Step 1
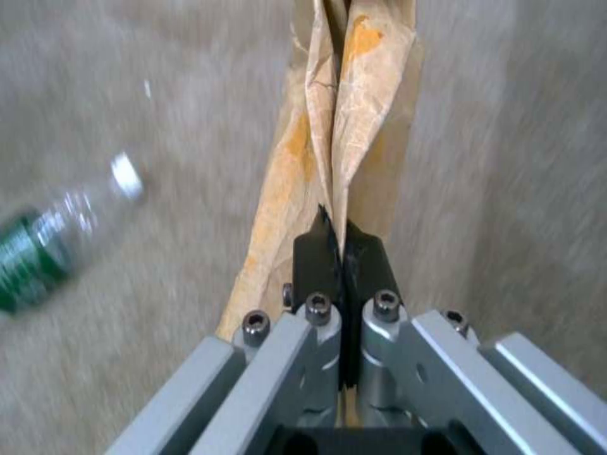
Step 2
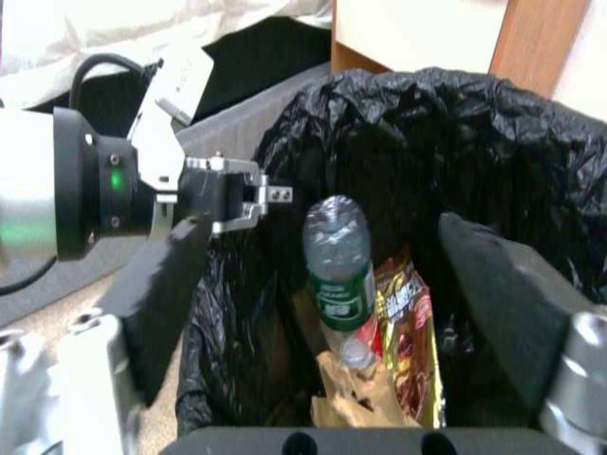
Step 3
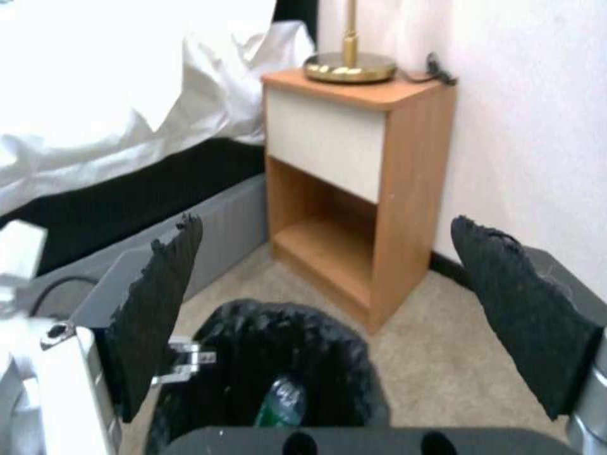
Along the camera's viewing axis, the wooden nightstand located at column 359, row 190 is 68.5 centimeters out.
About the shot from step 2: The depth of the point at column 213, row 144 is 71.0 centimeters.
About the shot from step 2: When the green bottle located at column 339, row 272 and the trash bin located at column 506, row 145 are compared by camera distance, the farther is the green bottle.
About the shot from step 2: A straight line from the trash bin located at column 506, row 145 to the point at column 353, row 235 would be 11.3 centimeters long.
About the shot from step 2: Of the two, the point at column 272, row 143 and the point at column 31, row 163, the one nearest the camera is the point at column 31, row 163.
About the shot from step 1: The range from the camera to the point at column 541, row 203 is 32.2 centimeters.
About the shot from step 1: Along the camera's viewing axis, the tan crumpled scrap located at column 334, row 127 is 12.1 centimeters out.
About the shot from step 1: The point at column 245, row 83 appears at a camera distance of 41.9 centimeters.
